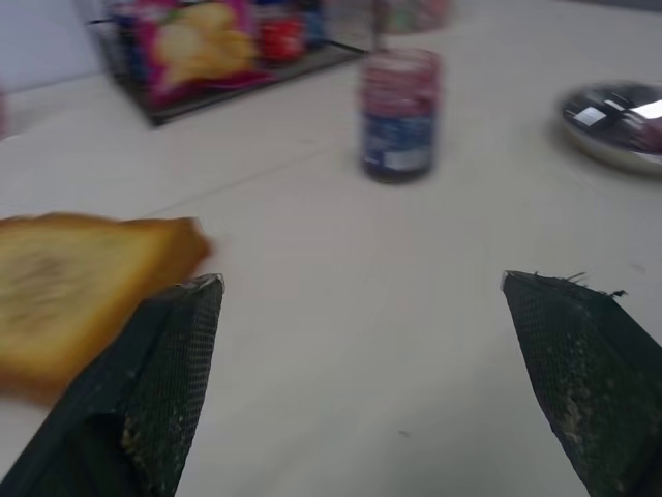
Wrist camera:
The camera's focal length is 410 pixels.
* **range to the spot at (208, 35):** 42.9 cm.
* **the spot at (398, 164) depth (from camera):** 29.4 cm.
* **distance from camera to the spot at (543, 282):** 8.6 cm.
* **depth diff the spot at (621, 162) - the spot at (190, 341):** 20.4 cm.
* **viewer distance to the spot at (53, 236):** 23.1 cm.
